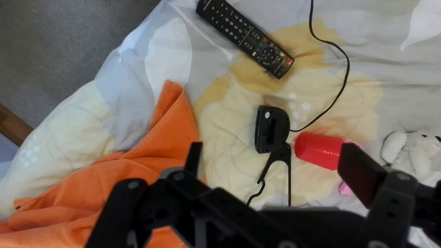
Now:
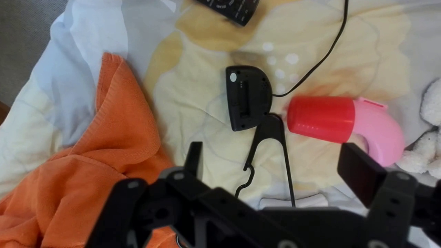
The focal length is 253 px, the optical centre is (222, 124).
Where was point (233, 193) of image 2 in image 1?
[244, 200]
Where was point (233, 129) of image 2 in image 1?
[258, 152]
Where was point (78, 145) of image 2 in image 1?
[132, 151]
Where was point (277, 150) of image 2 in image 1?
[283, 169]
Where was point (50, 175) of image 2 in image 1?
[112, 175]
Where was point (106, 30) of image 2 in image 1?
[173, 64]
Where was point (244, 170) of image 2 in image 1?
[257, 183]
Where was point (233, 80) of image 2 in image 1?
[266, 116]
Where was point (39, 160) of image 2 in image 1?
[87, 160]
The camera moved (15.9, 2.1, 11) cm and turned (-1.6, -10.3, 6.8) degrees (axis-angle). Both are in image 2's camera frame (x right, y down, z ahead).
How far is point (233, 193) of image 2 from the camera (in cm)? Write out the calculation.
Same point in image 1: (244, 200)
Lens distortion: small
Corrected for the turn = (244, 200) rotated by (1.6, 10.3, -6.8) degrees = (299, 189)
Disparity in x = 299 − 233 = 66 px
Pixels from centre = 299 − 222 = 77 px
Depth = (focal length × move right − pixels from centre × move ahead) / disparity = (253 × 15.9 − 77 × 11) / 66 = (4022.7 − 847) / 66 = 3175.7 / 66 = 48.1 cm
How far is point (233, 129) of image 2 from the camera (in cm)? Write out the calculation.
Same point in image 1: (258, 152)
Lens distortion: small
Corrected for the turn = (258, 152) rotated by (1.6, 10.3, -6.8) degrees = (309, 139)
Disparity in x = 309 − 233 = 76 px
Pixels from centre = 309 − 222 = 87 px
Depth = (focal length × move right − pixels from centre × move ahead) / disparity = (253 × 15.9 − 87 × 11) / 76 = (4022.7 − 957) / 76 = 3065.7 / 76 = 40.3 cm
